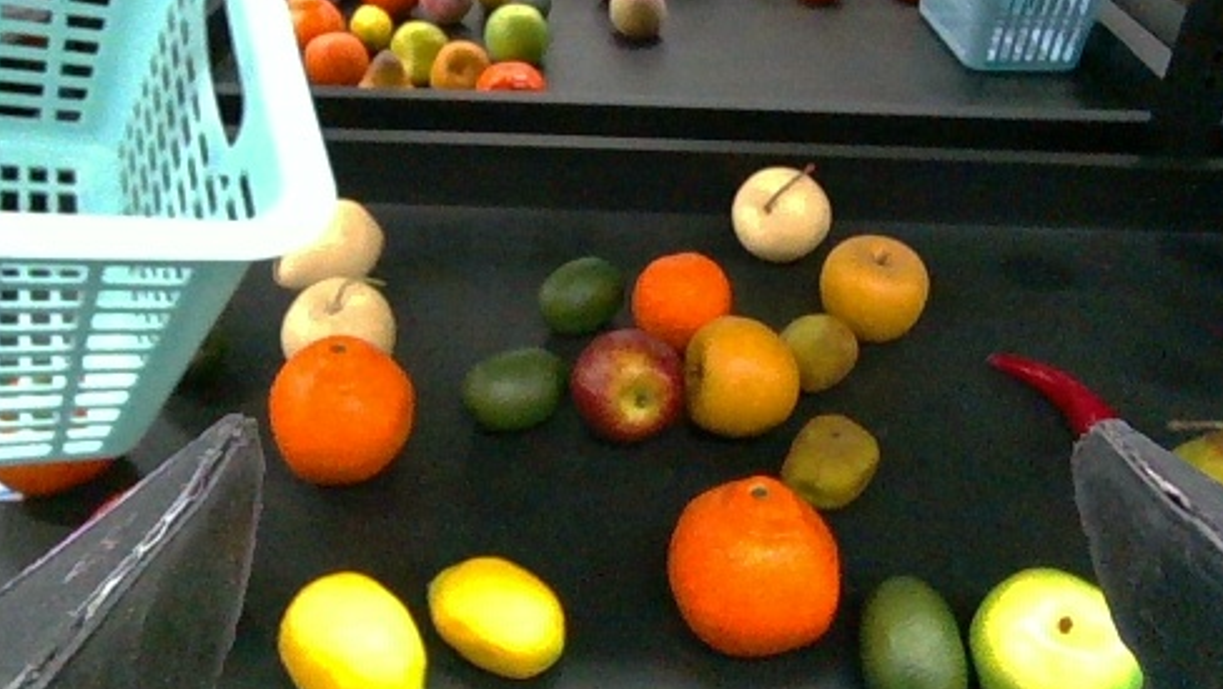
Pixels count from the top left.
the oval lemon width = 0.06 m
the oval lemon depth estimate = 0.54 m
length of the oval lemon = 0.08 m
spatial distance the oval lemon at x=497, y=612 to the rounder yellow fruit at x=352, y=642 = 0.08 m
